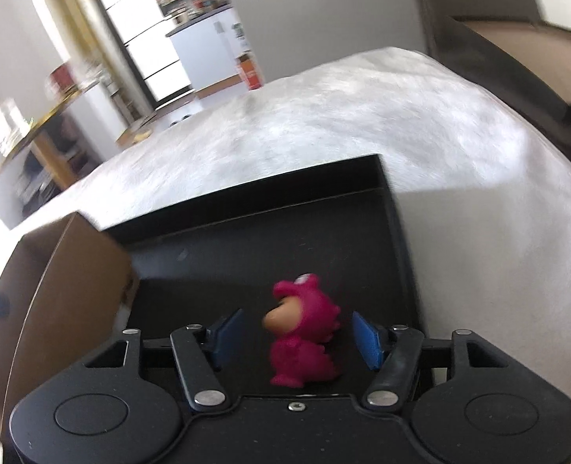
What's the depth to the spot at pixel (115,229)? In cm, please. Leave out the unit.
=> 29.6
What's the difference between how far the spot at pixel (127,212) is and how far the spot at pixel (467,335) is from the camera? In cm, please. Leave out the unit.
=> 33.1
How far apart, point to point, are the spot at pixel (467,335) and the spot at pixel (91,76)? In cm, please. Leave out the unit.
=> 345.0
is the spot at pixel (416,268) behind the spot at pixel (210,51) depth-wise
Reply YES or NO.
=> NO
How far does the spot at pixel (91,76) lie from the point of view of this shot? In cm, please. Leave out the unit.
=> 225.1
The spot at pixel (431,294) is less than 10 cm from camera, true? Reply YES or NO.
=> NO
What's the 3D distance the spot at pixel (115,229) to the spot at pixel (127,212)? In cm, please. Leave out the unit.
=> 12.5
